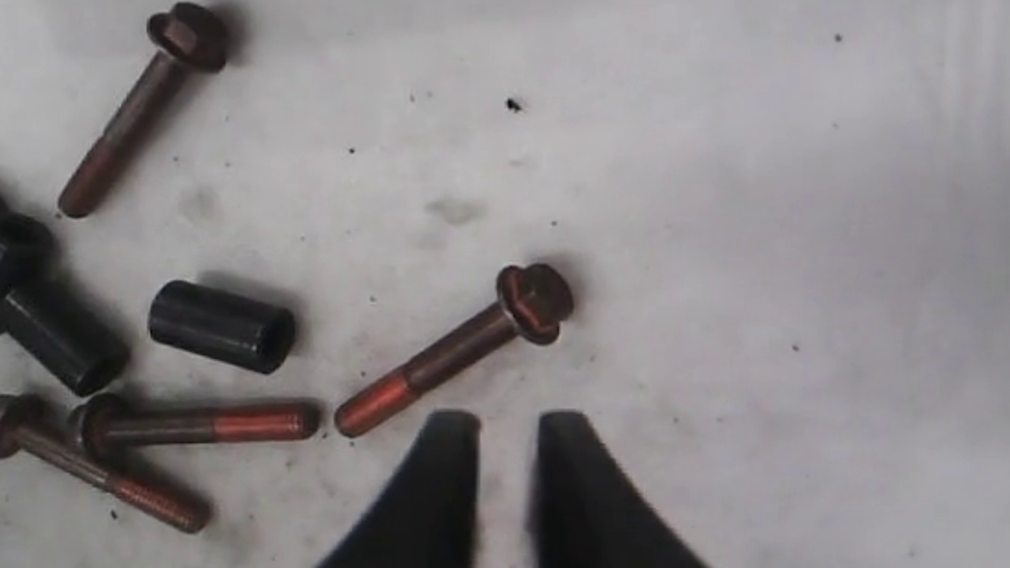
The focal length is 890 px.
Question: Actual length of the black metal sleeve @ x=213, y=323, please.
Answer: 39 millimetres

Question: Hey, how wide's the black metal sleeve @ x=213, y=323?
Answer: 17 millimetres

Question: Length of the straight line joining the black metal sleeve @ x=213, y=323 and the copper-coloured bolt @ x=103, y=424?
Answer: 53 millimetres

